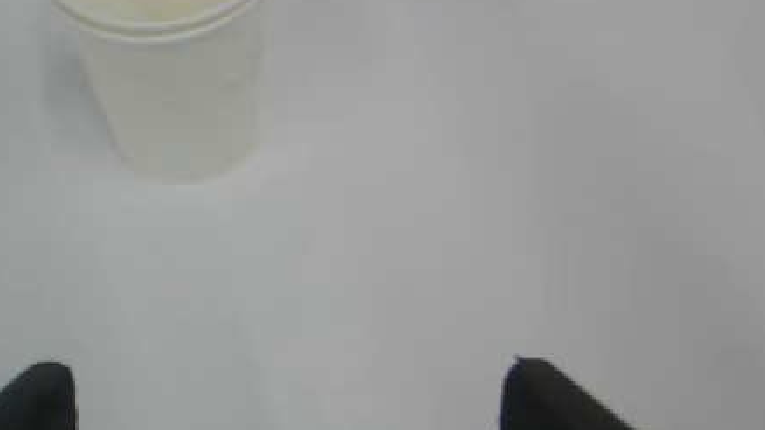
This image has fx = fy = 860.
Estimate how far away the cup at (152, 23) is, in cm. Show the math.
Physical size ≈ 6.0 cm
Edges: (66, 14), (260, 35)
Size in pixels = √((260 - 66)² + (35 - 14)²) = 195 px
Depth = focal length · physical size / size in pixels = 860 · 6.0 / 195 = 26.5 cm
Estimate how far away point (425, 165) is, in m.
0.319
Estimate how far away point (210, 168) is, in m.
0.313
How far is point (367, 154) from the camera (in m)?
0.322
